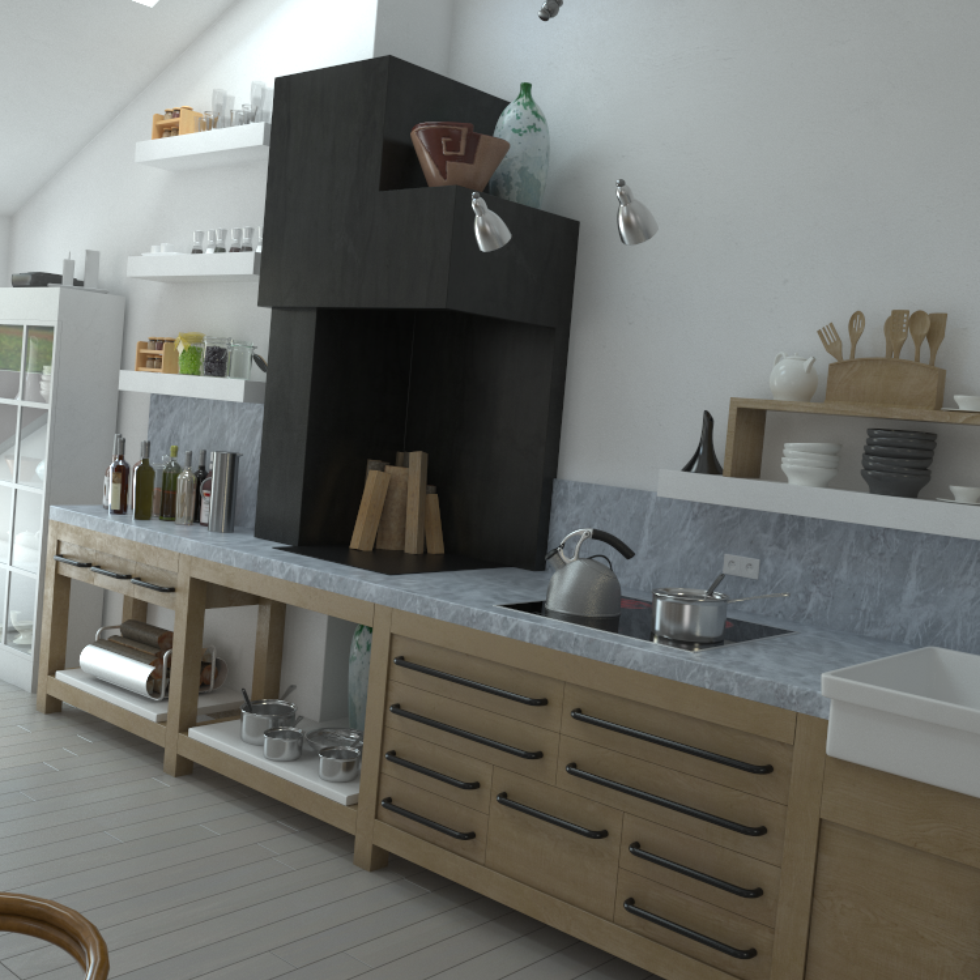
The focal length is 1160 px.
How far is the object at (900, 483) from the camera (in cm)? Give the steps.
Edges: (860, 473), (931, 476)
Real span ~ 21.8 cm
Apparent span = sqrt((931 - 860)**2 + (476 - 473)**2) = 71 px
Distance = focal length * real span / apparent span = 1160 * 21.8 / 71 = 356.2 cm
